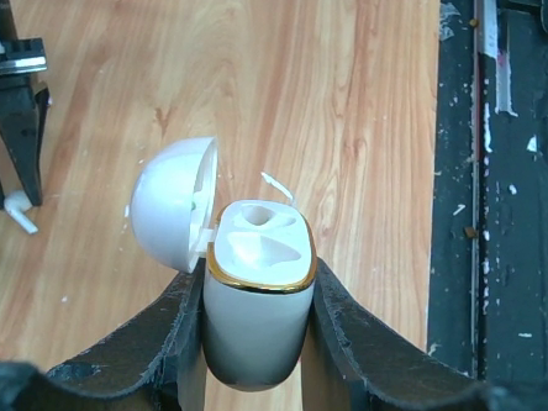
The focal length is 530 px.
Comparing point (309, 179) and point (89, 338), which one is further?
point (309, 179)

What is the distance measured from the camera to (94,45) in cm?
40.9

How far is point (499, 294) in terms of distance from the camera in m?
0.367

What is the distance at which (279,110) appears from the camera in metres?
0.402

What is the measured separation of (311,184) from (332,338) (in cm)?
29.4

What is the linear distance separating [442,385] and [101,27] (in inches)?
16.27

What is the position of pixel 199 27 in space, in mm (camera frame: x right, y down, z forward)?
(-60, -141, 423)

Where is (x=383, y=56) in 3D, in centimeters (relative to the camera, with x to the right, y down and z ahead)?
(8.7, -11.9, 42.7)

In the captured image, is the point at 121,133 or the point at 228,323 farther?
the point at 121,133

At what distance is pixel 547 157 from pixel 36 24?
1.335 feet

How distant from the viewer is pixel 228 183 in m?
0.378

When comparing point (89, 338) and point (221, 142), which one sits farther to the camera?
point (221, 142)

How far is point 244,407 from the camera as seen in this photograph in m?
0.328

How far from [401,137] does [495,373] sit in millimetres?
176

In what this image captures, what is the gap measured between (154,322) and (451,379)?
5.1 centimetres

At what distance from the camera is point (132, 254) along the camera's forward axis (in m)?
0.355

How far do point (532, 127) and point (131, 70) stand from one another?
31.2 centimetres

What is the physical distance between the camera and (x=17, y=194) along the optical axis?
1.165 feet

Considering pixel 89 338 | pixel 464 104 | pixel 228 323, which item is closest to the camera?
pixel 228 323

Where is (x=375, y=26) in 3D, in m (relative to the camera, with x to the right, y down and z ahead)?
(0.083, -0.146, 0.437)

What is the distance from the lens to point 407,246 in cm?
37.3

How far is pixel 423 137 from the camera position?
1.326 feet

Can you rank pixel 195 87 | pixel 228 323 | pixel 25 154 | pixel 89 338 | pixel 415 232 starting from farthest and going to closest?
pixel 195 87
pixel 415 232
pixel 89 338
pixel 25 154
pixel 228 323
